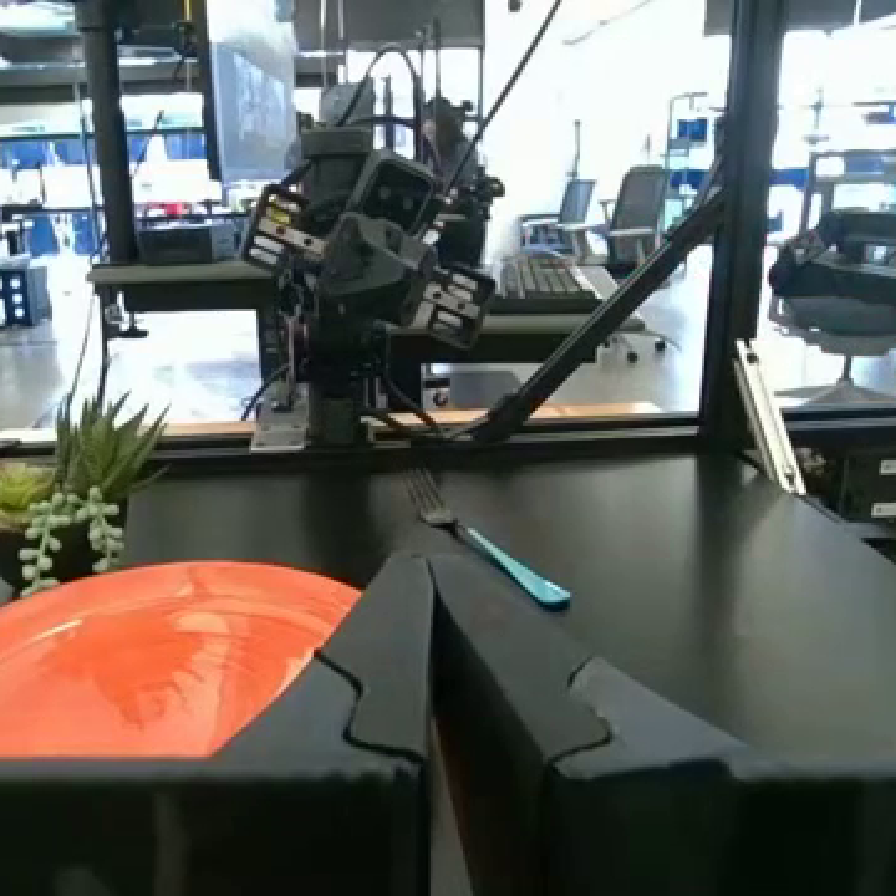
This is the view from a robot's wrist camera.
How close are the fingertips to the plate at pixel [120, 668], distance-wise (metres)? 0.361
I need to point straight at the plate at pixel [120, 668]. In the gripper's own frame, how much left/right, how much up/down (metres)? left by 0.138, down by 0.198
